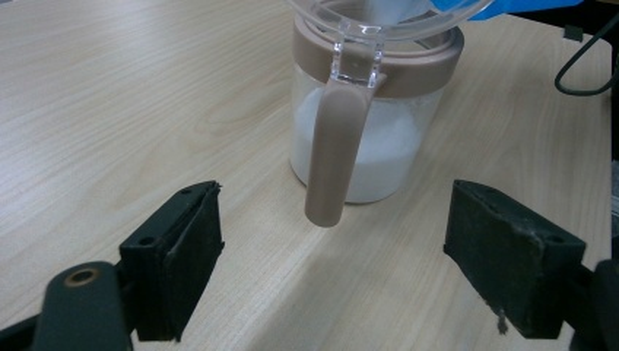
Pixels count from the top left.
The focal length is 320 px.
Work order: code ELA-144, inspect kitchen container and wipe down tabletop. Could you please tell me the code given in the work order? The code is ELA-144.
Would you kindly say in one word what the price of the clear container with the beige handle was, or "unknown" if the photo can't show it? Unknown
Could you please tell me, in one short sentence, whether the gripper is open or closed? The gripper is open.
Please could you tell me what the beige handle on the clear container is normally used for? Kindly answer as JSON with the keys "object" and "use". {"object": "beige handle", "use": "holding or lifting by hand"}
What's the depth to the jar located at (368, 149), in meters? 0.160 m
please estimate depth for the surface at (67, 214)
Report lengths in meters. 0.174 m
